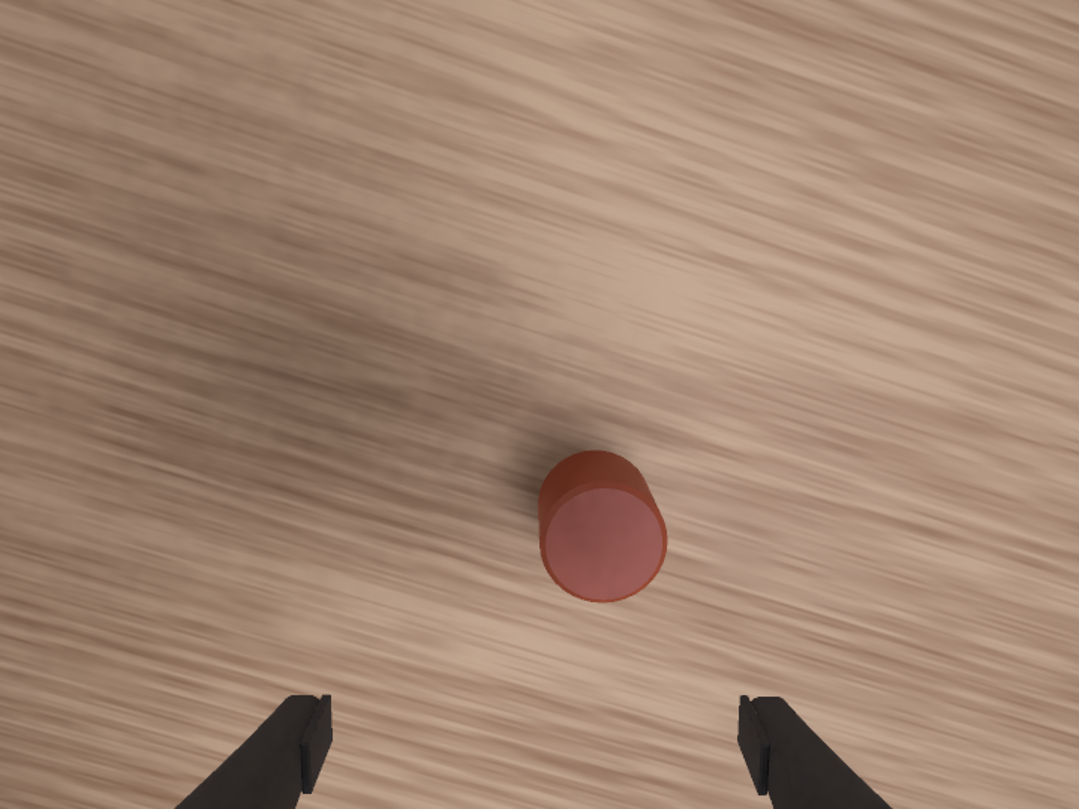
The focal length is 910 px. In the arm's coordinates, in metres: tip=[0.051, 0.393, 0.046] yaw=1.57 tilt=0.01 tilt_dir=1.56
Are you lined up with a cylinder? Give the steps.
Cylinder: at (600, 528)
Where the gripper would land: (532, 536)
Error right in the picture ≈ 0.016 m
Error up in the picture ≈ 0.014 m
Picture right, in the arm's axes = (cos(yaw), sin(yaw)) = (cos(1.57), sin(1.57)) = (0.001, 1.000)
Picture up, in the arm's axes = (-sin(yaw), cos(yaw)) = (-1.000, 0.001)
Move = error right * picture right + error up * picture up = 0.016 * (0.001, 1.000) + 0.014 * (-1.000, 0.001) = (-0.014, 0.016) m
Goal = tip + move = (0.051, 0.393) + (-0.014, 0.016) = (0.037, 0.409) m
Length of the move = sqrt((-0.014)^2 + 0.016^2) = 0.021 m
Lined up (within 0.02 m)? 0.021 >= 0.02, so no
